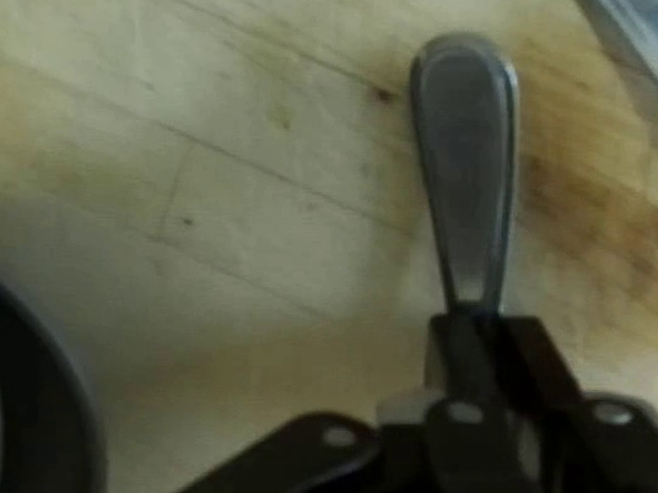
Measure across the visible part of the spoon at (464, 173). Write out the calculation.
Real size ≈ 1.7 cm
Endpoints: (422, 173), (517, 173)
Size in the image = 517 − 422 = 95 px
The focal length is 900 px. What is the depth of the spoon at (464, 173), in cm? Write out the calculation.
Distance = focal length × real size ÷ size in the image = 900 × 1.7 ÷ 95 = 16.1 cm
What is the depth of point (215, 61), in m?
0.169
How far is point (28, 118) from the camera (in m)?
0.181
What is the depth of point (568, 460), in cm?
12.3
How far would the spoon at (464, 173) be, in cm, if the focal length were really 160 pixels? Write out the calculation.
Distance = focal length × real size ÷ size in the image = 160 × 1.7 ÷ 95 = 2.9 cm
